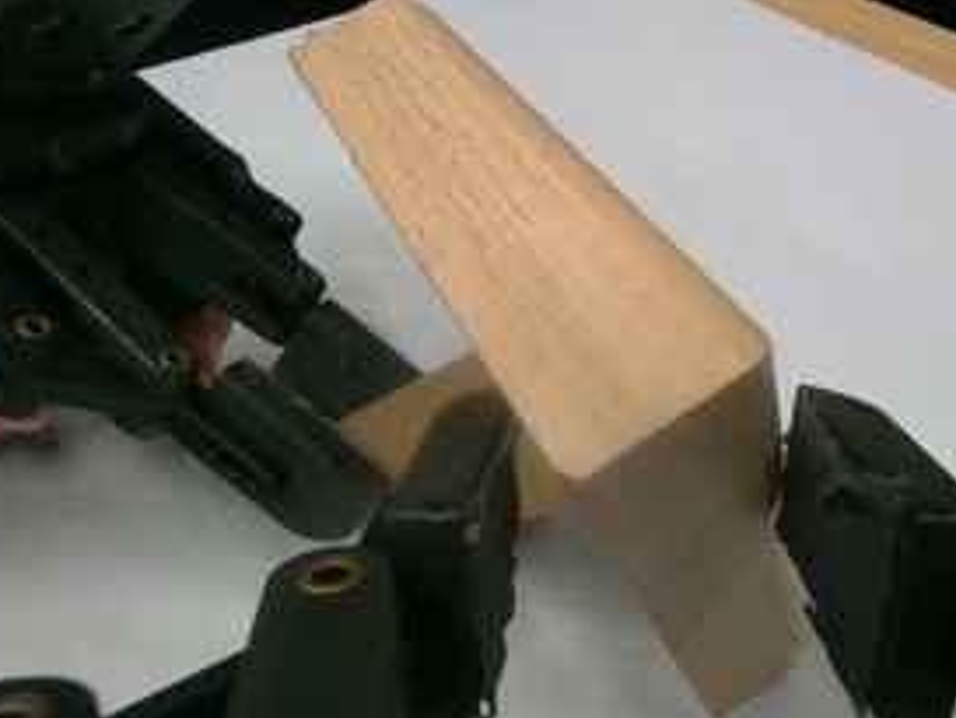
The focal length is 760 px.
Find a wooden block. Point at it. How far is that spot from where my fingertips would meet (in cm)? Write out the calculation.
Where the fingertips would meet: pixel (636, 460), depth ~ 11.2 cm
Wooden block: pixel (625, 355), depth ~ 8.3 cm
Forward = object depth - fingertip depth = 8.3 - 11.2 = -2.9 cm
Right of the fingertips ~ -0.4 cm
Down from the fingertips ~ -1.3 cm
Total distance = sqrt(forward**2 + right**2 + down**2) = sqrt((-2.9)**2 + (-0.4)**2 + (-1.3)**2) = 3.2 cm
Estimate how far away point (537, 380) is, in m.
0.09
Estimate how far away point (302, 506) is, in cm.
16.3
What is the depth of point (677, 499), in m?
0.09
